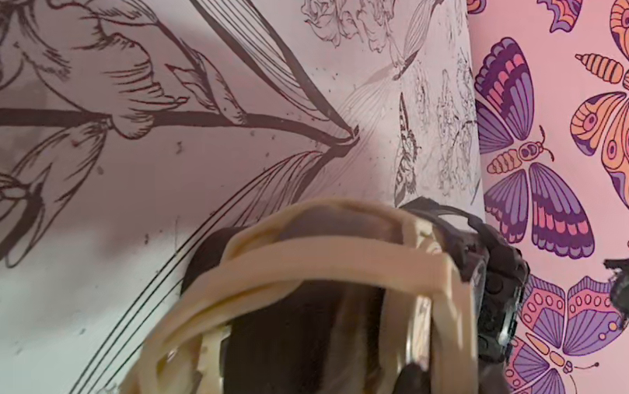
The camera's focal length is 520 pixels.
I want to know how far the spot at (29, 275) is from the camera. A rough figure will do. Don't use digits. fifteen centimetres
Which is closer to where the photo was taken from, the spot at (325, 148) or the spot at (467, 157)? the spot at (325, 148)
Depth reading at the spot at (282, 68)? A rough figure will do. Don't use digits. twenty-six centimetres
